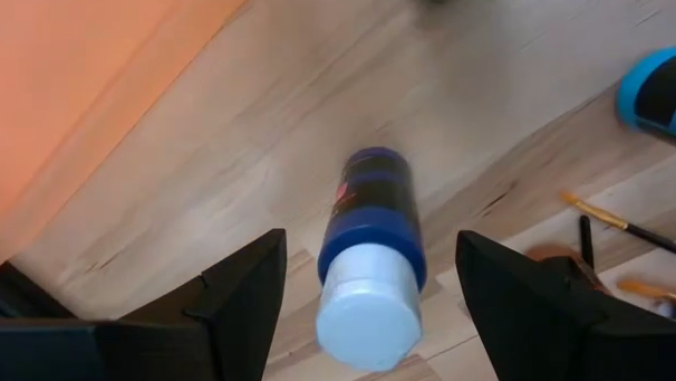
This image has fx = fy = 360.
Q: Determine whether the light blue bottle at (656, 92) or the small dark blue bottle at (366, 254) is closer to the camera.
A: small dark blue bottle
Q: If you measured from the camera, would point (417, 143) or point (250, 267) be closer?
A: point (250, 267)
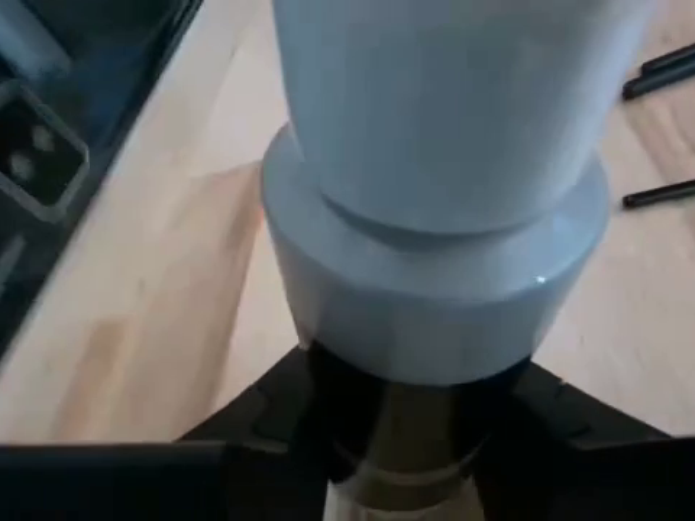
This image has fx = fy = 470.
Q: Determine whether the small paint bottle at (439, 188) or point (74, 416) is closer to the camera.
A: small paint bottle at (439, 188)
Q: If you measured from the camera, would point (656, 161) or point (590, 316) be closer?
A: point (590, 316)
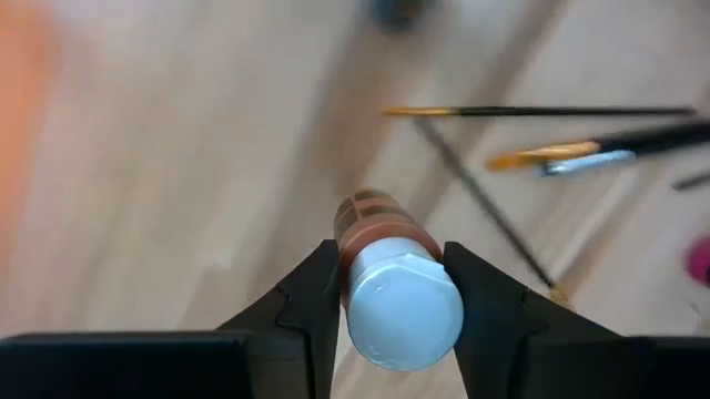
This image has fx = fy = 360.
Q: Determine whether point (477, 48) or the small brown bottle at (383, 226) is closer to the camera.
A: small brown bottle at (383, 226)
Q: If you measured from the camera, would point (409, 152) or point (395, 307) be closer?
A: point (395, 307)
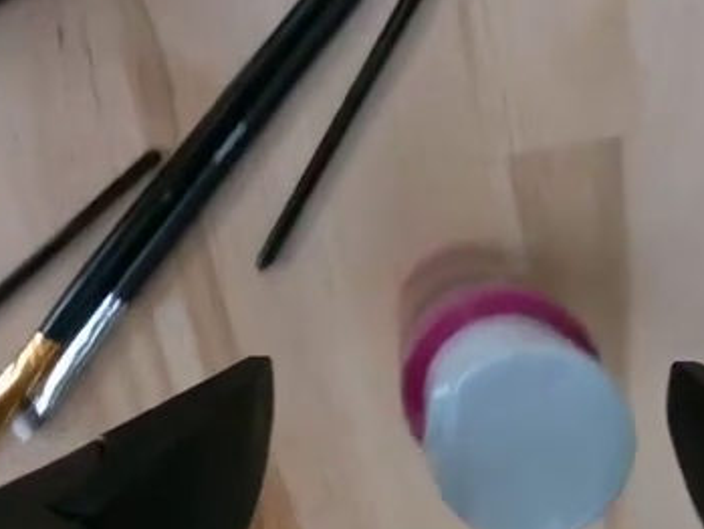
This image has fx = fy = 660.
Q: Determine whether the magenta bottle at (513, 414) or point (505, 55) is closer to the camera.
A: magenta bottle at (513, 414)
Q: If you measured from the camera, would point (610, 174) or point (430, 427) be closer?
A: point (430, 427)
